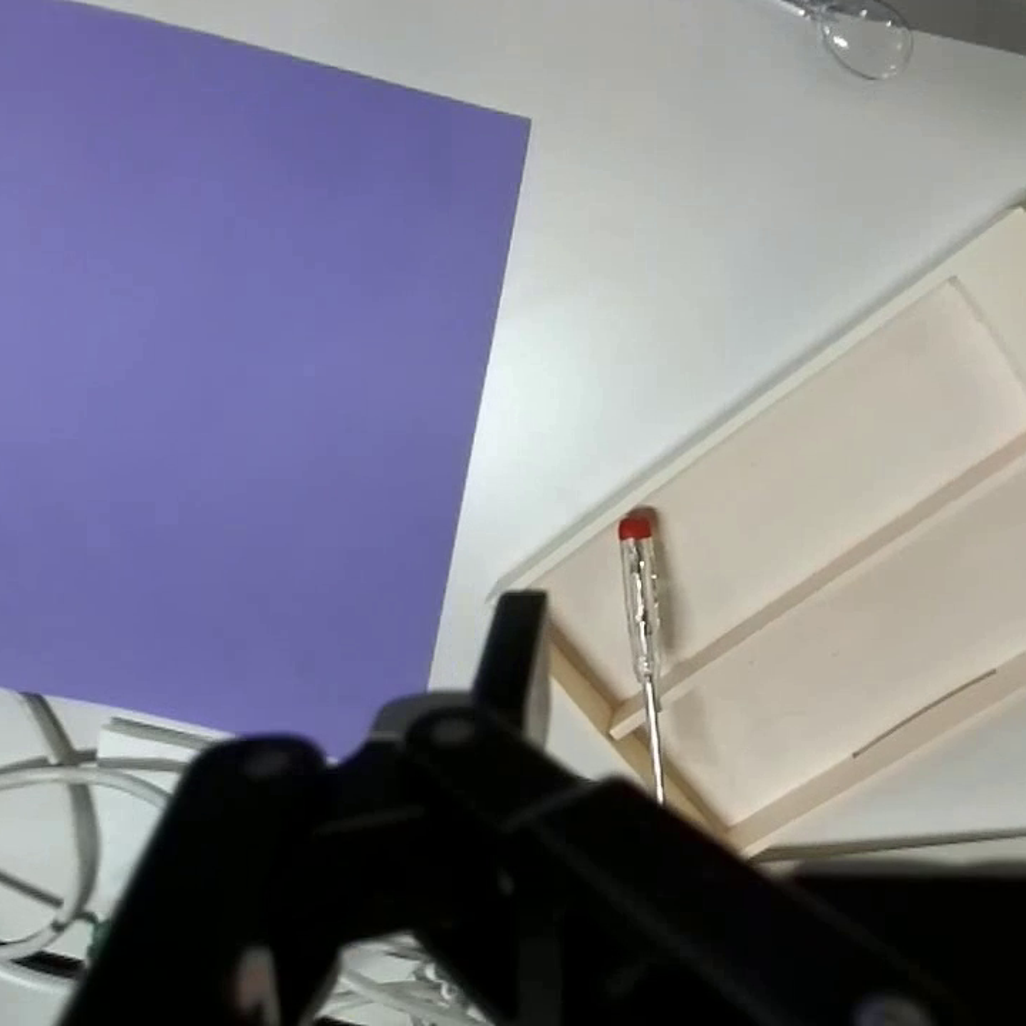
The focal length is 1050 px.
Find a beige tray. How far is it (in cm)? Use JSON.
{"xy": [928, 510], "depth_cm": 46.9}
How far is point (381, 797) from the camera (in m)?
0.112
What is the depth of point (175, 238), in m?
0.460
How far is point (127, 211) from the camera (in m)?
0.458
